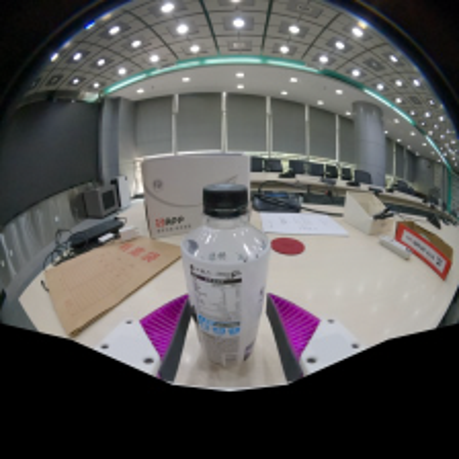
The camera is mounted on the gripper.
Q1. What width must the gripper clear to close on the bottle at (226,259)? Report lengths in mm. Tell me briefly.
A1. The true width of the bottle at (226,259) is 56 millimeters.

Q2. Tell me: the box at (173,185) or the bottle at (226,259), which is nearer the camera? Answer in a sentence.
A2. Of the two, the box at (173,185) and the bottle at (226,259), the one nearest the camera is the bottle.

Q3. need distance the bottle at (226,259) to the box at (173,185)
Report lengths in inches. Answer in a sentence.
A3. From the bottle at (226,259) to the box at (173,185) it is 15.5 inches.

